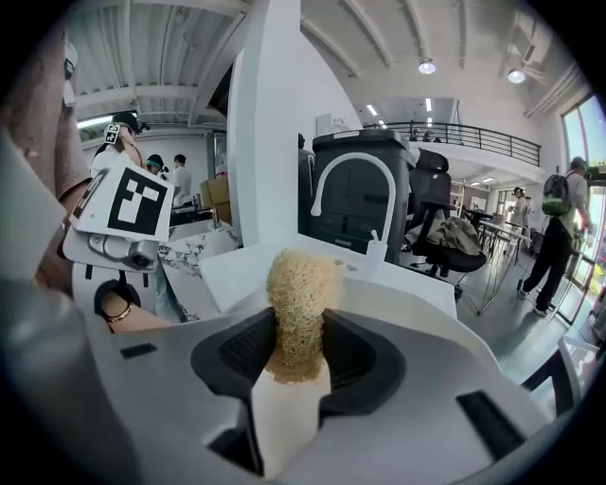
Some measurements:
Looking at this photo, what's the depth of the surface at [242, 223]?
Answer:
73.7 cm.
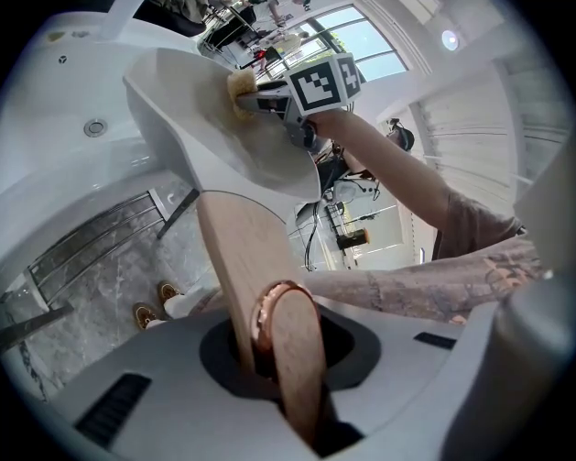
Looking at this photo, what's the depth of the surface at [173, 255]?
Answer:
72.8 cm.
